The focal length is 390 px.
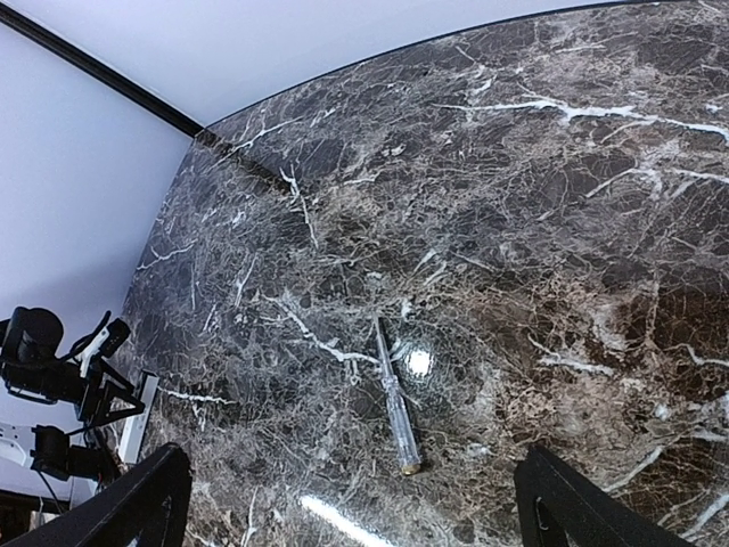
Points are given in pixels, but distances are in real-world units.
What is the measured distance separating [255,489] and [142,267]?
0.589 meters

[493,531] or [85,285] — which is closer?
[493,531]

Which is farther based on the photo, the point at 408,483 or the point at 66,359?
the point at 66,359

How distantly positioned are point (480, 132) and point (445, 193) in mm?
65

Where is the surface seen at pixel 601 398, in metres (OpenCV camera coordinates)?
(0.144, 0.072, 0.187)

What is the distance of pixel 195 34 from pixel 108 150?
373 mm

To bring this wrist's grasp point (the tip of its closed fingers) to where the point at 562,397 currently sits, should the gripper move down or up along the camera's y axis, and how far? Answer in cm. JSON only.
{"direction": "down", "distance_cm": 2.1}

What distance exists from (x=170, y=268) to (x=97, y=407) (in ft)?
0.929

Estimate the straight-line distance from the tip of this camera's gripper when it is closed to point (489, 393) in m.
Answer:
0.167

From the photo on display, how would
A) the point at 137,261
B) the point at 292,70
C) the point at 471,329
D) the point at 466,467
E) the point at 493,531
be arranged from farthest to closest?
the point at 137,261 > the point at 292,70 > the point at 471,329 > the point at 466,467 > the point at 493,531

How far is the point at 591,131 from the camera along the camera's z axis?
0.245m

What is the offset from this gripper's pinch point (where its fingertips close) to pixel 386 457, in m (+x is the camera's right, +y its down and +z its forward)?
(0.024, 0.081, 0.169)

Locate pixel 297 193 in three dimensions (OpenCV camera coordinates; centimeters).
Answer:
(-6.6, -9.7, 45.4)

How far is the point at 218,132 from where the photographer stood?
74.2 centimetres

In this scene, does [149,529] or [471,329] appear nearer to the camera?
[149,529]

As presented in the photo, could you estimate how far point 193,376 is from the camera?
0.463m

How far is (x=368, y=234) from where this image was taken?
35.6 cm

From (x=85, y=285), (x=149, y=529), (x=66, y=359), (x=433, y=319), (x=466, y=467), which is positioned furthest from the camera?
(x=85, y=285)

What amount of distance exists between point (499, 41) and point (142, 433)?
2.309 feet

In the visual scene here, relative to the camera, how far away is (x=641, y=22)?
0.770ft

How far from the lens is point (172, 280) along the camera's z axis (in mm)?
609

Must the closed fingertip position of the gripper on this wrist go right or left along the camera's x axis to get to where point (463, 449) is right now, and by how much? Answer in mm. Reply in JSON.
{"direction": "right", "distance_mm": 71}

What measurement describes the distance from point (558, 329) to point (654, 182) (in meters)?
0.122

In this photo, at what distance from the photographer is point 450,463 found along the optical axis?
0.759 ft

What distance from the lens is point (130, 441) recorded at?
51.1 cm

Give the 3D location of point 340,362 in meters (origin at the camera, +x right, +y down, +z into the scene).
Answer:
(-0.011, 0.074, 0.322)

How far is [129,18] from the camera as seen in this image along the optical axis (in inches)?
20.38
